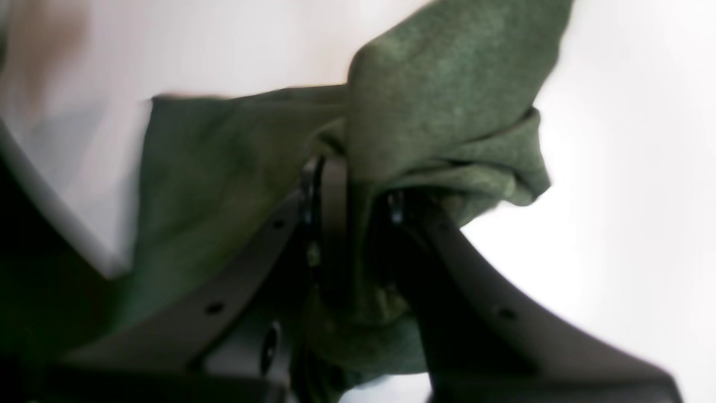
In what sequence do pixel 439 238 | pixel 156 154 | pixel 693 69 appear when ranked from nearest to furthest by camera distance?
pixel 439 238 → pixel 693 69 → pixel 156 154

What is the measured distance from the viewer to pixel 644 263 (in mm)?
165

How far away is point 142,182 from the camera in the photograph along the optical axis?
22.5 cm

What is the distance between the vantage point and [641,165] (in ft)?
0.54

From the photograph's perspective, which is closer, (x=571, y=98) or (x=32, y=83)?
(x=571, y=98)

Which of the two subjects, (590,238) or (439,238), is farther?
(590,238)

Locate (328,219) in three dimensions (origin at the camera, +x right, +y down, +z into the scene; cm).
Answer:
(-0.9, 0.5, 9.4)

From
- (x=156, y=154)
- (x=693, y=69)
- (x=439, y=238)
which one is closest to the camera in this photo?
(x=439, y=238)

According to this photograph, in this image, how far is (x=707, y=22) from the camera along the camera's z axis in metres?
0.15

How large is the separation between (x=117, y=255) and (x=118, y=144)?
90mm

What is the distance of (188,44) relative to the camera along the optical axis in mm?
233

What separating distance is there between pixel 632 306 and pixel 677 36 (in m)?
0.15

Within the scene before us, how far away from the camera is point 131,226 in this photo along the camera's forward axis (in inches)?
9.09

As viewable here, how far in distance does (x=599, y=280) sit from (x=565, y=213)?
41mm

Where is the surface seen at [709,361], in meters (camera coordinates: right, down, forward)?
(0.188, 0.086, 0.160)

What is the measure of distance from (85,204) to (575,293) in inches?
14.27

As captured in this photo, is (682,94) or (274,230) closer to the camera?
(274,230)

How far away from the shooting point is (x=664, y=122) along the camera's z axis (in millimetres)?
160

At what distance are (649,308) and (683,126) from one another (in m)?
0.10

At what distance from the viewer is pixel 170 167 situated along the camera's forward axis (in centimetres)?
21.7

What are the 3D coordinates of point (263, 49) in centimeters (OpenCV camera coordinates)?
(-6.8, -10.9, 21.8)

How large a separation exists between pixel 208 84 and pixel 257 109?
63mm

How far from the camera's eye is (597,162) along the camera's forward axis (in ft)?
0.55
